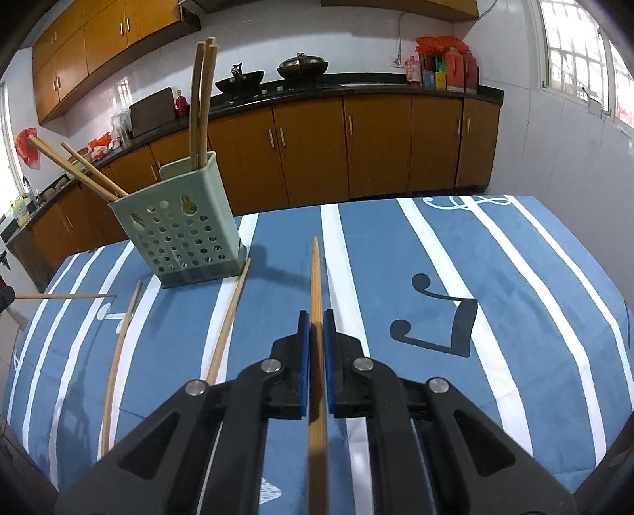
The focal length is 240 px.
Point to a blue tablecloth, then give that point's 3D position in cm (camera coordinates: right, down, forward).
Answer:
(515,277), at (26.1, 2.6, 23.8)

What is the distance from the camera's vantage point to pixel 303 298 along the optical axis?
26.2cm

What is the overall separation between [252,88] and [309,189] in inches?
30.08

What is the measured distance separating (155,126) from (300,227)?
1.908 meters

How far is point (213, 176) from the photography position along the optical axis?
0.740ft

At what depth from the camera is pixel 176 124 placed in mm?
1146

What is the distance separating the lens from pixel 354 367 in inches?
3.08

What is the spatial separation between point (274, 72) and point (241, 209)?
1068mm

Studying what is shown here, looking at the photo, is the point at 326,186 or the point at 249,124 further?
the point at 326,186

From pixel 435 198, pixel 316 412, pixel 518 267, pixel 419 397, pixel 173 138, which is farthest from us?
pixel 173 138

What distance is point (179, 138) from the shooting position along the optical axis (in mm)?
1112

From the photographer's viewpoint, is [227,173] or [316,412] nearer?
[316,412]

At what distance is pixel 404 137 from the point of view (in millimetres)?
1287

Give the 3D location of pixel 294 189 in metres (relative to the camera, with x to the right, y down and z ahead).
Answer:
(-0.134, -0.421, 1.460)

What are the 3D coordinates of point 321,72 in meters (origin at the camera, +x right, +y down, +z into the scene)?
(0.032, -1.149, 1.183)

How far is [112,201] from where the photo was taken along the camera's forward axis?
0.634ft

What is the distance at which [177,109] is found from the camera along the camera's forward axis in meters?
1.395

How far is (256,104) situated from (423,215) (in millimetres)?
1148
